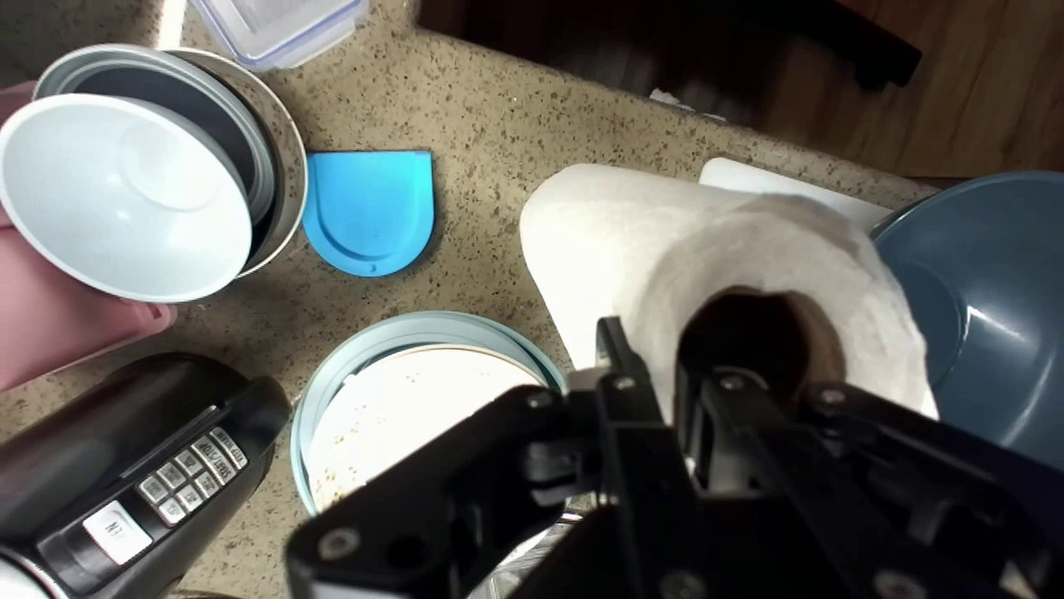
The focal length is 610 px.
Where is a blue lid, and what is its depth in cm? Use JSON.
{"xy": [371, 206], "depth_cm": 50.7}
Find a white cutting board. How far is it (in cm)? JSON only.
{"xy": [733, 175], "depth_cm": 52.5}
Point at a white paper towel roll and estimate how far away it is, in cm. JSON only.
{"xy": [641, 242], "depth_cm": 17.9}
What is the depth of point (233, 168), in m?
0.402
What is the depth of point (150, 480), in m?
0.324
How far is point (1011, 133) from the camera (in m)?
1.425
